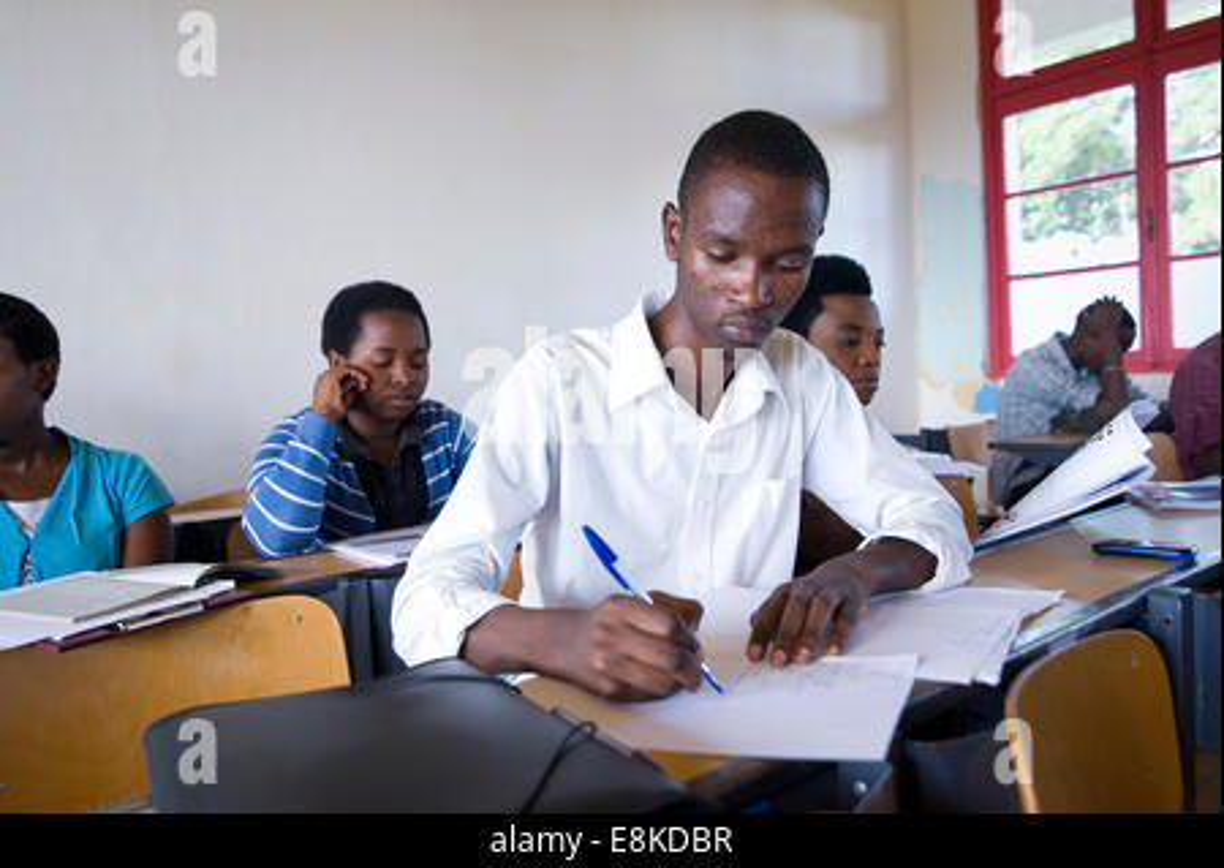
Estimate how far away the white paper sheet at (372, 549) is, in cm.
161.6
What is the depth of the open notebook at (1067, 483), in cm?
115.0
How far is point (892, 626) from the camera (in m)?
0.848
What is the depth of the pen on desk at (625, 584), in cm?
75.2
